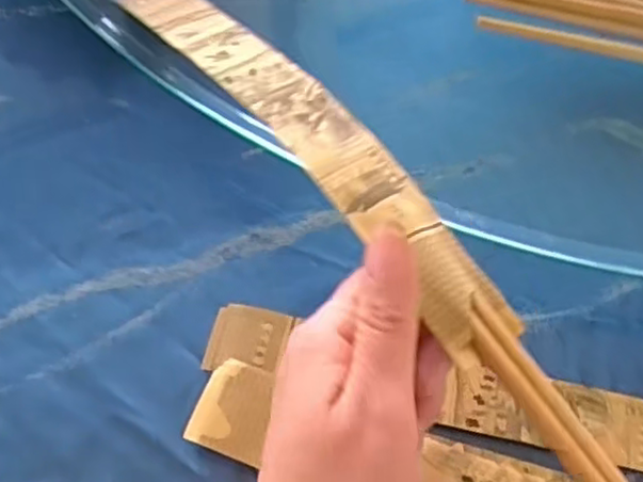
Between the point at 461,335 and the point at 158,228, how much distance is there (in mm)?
179

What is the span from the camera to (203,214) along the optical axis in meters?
0.365

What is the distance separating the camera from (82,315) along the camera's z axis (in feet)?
1.112

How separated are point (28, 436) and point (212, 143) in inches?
6.37

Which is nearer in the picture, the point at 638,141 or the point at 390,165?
the point at 390,165

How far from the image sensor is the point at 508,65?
39.0 centimetres

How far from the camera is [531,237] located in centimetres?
32.3

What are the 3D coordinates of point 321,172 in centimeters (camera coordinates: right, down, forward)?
(0.0, -2.4, 26.3)

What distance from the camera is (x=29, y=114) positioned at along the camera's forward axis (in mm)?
387

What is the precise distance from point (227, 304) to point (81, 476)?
0.304 ft

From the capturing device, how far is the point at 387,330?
221 millimetres

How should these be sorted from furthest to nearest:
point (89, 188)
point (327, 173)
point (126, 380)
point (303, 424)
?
point (89, 188)
point (126, 380)
point (327, 173)
point (303, 424)

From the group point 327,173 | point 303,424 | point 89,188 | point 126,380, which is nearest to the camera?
point 303,424

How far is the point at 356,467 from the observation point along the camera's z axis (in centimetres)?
20.7

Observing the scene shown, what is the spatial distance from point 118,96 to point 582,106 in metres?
0.245

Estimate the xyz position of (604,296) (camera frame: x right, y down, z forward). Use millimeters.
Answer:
(136, 27, 350)

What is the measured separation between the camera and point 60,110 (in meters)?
0.388

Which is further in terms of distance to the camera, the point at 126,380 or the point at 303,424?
the point at 126,380

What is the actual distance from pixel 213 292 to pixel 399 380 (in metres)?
0.146

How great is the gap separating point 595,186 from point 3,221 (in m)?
0.293

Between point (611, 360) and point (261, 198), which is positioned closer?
point (611, 360)

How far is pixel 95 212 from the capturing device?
14.28 inches

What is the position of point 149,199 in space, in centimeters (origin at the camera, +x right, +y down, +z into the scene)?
(-8.4, -2.0, 36.8)
